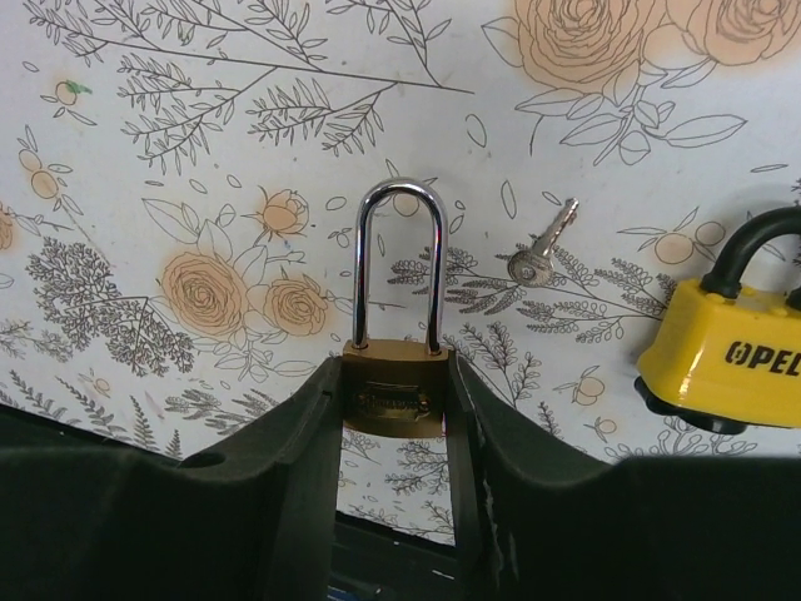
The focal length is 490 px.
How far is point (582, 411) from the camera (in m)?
0.194
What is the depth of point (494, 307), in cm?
18.1
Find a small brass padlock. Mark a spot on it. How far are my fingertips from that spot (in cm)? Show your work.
Where the fingertips would meet: at (396, 369), depth ≈ 14.9 cm
Small brass padlock: at (393, 381), depth ≈ 13.7 cm
Ahead = object depth - fingertip depth = 13.7 - 14.9 = -1.2 cm
Right of the fingertips ≈ -0.1 cm
Down from the fingertips ≈ 0.2 cm
Distance = √(ahead² + right² + down²) = √((-1.2)² + (-0.1)² + 0.2²) = 1.2 cm
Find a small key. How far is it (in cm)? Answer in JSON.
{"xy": [530, 266], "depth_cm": 17.1}
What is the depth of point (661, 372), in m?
0.153
